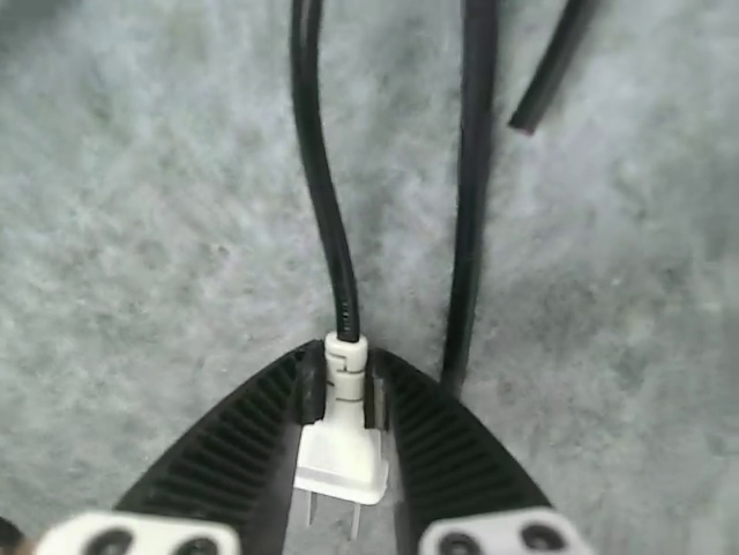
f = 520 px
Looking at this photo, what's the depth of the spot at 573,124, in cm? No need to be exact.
It's 11 cm away.
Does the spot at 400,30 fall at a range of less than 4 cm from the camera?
no
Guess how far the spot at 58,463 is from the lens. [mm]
The camera is 149 mm from the spot at 58,463.
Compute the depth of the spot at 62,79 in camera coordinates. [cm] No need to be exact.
Roughly 11 cm.
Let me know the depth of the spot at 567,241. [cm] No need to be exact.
The depth is 12 cm.
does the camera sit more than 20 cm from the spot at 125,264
no
